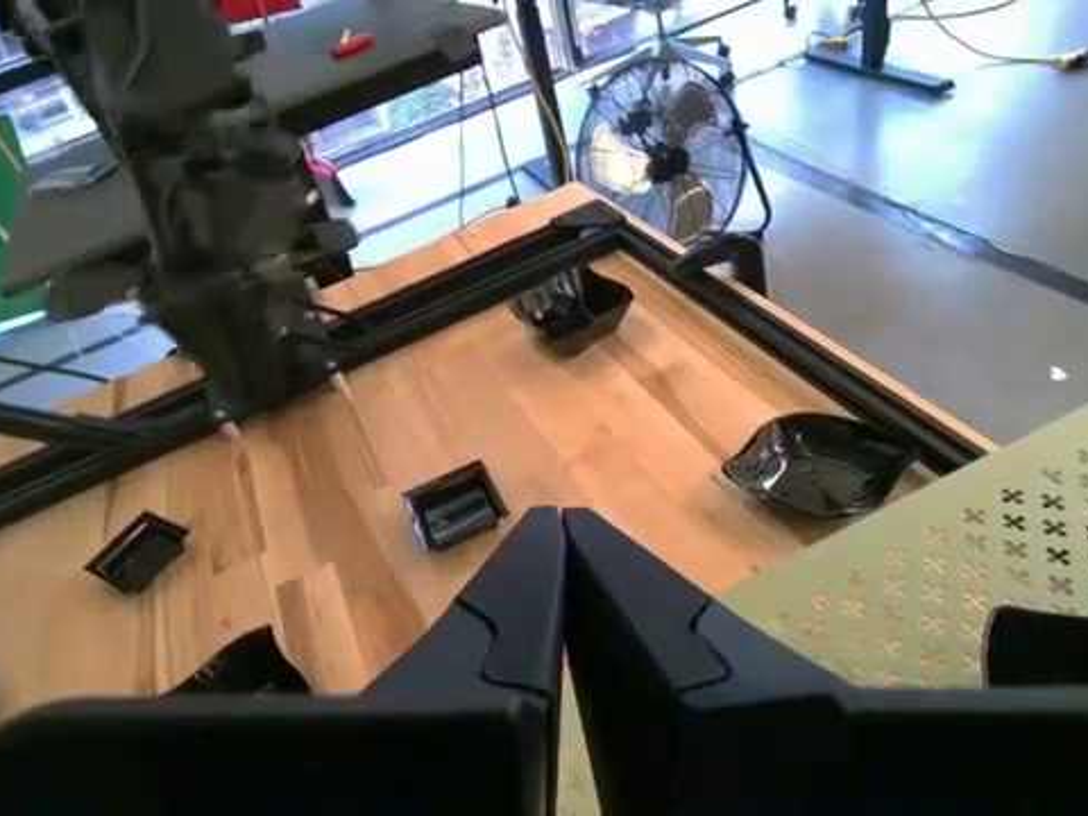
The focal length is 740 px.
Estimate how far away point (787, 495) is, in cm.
44.3
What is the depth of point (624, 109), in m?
2.109
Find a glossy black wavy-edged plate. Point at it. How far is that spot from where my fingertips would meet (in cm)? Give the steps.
Where the fingertips would meet: pixel (571, 534), depth ~ 10.9 cm
Glossy black wavy-edged plate: pixel (819, 463), depth ~ 45.2 cm
Ahead = object depth - fingertip depth = 45.2 - 10.9 = 34.3 cm
Right of the fingertips ~ 18.6 cm
Down from the fingertips ~ 1.5 cm
Distance = sqrt(ahead**2 + right**2 + down**2) = sqrt(34.3**2 + 18.6**2 + 1.5**2) = 39.0 cm
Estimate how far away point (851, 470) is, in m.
0.439
